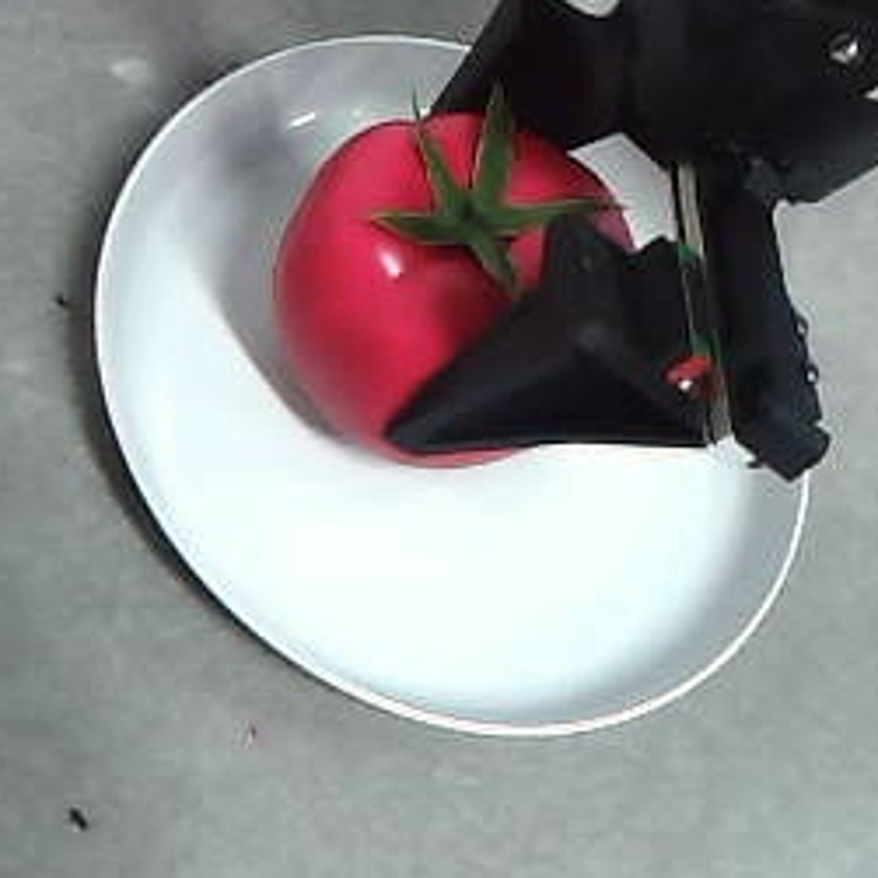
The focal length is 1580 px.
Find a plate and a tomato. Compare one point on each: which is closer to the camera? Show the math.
Plate: pixel (543, 592), depth: about 39.3 cm
Tomato: pixel (404, 253), depth: about 33.7 cm
Depths: 33.7 < 39.3
Closer to the camera: tomato
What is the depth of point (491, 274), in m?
0.339
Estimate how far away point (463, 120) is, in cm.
35.1
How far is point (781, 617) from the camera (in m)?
0.423
